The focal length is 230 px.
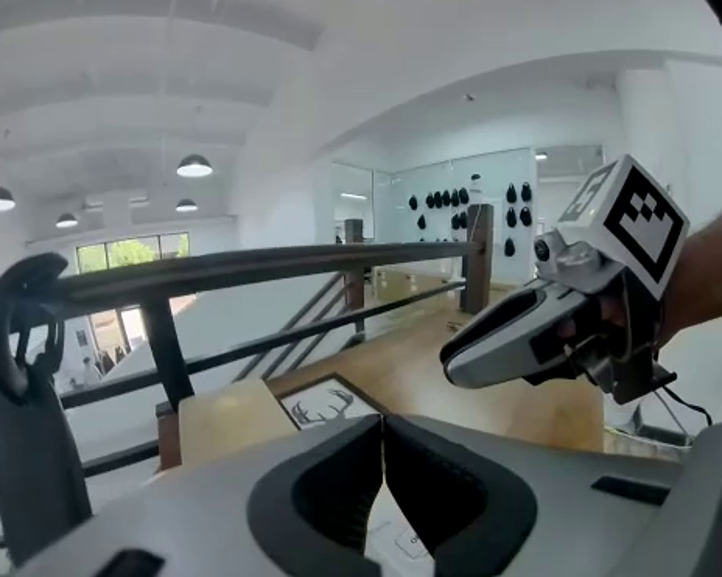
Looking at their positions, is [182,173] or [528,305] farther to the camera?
[182,173]

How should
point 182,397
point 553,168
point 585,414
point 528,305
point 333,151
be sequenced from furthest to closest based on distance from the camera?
1. point 553,168
2. point 333,151
3. point 182,397
4. point 585,414
5. point 528,305

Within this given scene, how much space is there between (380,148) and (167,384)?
13.810ft

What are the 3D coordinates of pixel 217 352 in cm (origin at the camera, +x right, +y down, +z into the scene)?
(-34.2, 14.7, 50.3)

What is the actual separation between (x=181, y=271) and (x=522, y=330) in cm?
54.0

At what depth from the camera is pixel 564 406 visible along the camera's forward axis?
0.315 metres

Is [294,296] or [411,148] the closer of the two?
[294,296]

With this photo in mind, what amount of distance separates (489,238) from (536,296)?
1.491 m

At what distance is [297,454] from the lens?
0.219ft

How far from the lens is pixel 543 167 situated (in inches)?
163.05

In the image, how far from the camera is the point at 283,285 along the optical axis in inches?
85.40

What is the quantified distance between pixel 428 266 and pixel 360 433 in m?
3.945

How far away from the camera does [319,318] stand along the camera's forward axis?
2320 millimetres

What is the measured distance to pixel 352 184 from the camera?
3.990 metres

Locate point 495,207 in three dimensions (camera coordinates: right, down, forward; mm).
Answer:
(1878, -1169, 2940)

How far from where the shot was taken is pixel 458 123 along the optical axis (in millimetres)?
2894

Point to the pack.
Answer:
[403,576]

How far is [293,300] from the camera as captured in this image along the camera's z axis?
2.202 metres
